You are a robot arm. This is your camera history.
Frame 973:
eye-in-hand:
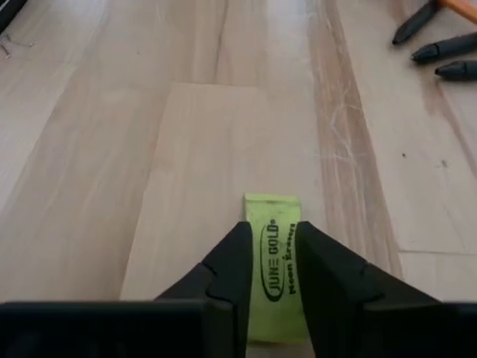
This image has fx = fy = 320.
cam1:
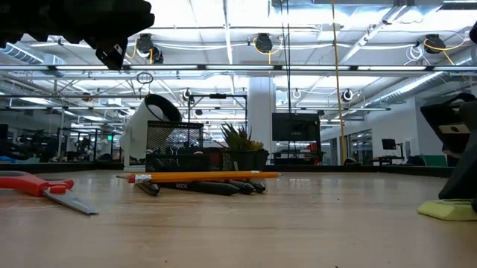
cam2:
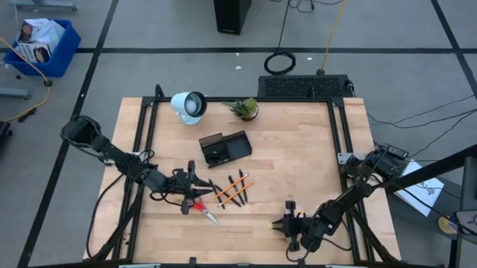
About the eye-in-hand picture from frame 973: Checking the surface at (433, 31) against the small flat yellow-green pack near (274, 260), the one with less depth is the small flat yellow-green pack near (274, 260).
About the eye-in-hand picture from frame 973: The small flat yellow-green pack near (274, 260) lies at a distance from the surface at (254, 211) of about 2.0cm.
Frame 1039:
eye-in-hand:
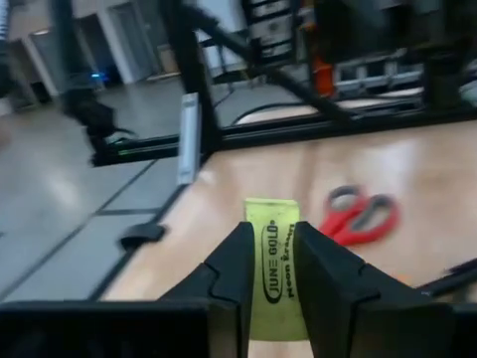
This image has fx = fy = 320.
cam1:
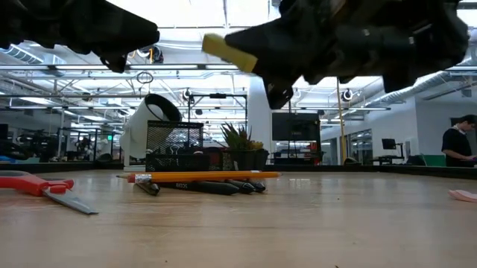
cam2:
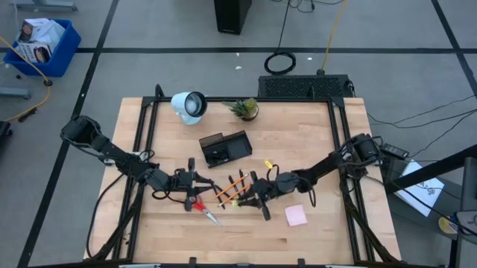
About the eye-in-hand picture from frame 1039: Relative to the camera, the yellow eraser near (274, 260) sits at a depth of 10.0cm.
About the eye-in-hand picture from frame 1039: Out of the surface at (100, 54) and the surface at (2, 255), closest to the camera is the surface at (2, 255).
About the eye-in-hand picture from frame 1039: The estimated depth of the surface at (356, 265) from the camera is 7.2cm.
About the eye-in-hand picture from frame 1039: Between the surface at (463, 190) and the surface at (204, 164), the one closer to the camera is the surface at (463, 190).
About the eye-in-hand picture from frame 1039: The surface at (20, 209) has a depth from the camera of 279.5cm.
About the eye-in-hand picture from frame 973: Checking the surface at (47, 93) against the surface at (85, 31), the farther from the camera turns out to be the surface at (85, 31).
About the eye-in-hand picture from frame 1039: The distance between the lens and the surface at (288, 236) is 10.5cm.
